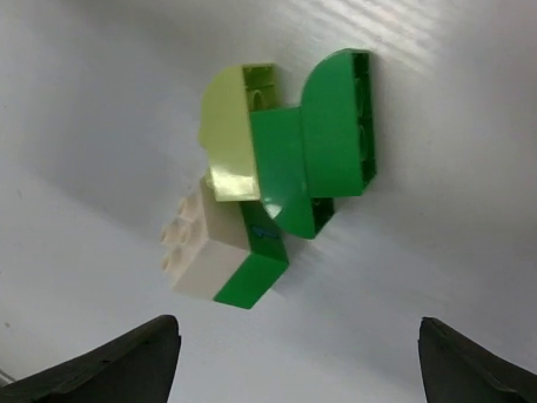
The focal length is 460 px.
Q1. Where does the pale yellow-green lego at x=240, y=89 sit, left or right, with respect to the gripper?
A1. left

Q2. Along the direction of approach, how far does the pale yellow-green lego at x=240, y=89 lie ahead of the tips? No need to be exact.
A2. about 7 cm

